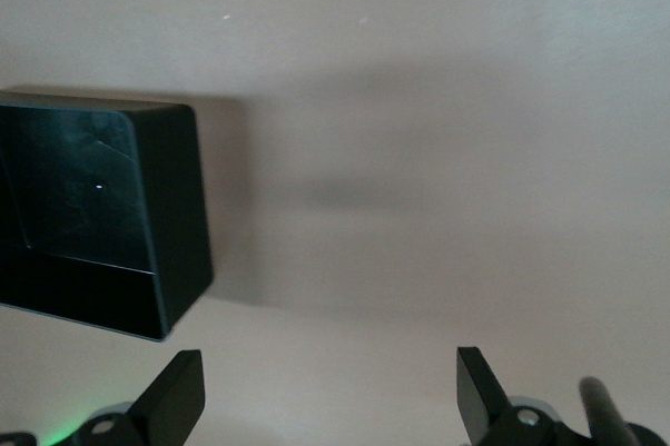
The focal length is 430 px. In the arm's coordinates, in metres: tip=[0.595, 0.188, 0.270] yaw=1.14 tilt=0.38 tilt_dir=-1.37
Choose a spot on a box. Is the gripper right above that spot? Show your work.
Box: pixel (179, 209)
Going straight down, the gripper lands at: (433, 168)
Offset right in the picture ≈ -0.250 m
Offset up in the picture ≈ -0.045 m
Picture right, in the arm's axes = (cos(yaw), sin(yaw)) = (cos(1.14), sin(1.14)) = (0.418, 0.909)
Picture up, in the arm's axes = (-sin(yaw), cos(yaw)) = (-0.909, 0.418)
Move = offset right * picture right + offset up * picture up = -0.250 * (0.418, 0.909) + (-0.045) * (-0.909, 0.418) = (-0.064, -0.246) m
Target = tip + move = (0.595, 0.188) + (-0.064, -0.246) = (0.531, -0.058) m
Distance to move = sqrt((-0.064)^2 + (-0.246)^2) = 0.254 m
Lined up (within 0.02 m)? 0.254 >= 0.02, so no
